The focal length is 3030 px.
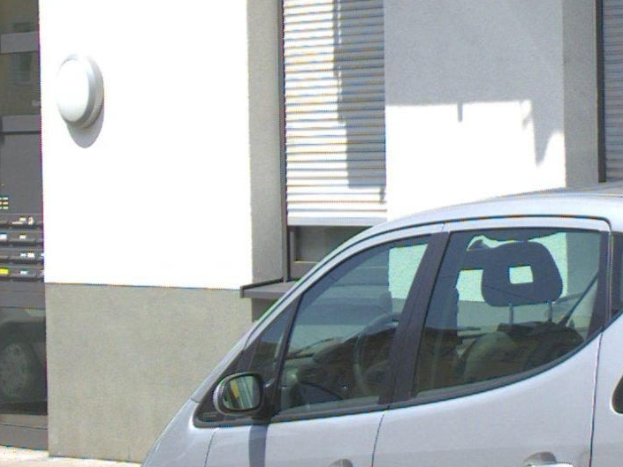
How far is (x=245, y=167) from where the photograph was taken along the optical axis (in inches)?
603

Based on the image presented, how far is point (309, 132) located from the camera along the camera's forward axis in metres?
15.2

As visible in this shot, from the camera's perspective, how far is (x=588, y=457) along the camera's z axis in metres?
7.73

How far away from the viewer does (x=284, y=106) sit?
49.8ft

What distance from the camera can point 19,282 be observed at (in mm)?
17497

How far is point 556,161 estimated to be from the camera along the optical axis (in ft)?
43.9

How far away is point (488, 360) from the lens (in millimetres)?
8490

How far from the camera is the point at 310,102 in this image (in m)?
15.1

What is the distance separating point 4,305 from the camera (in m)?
17.7
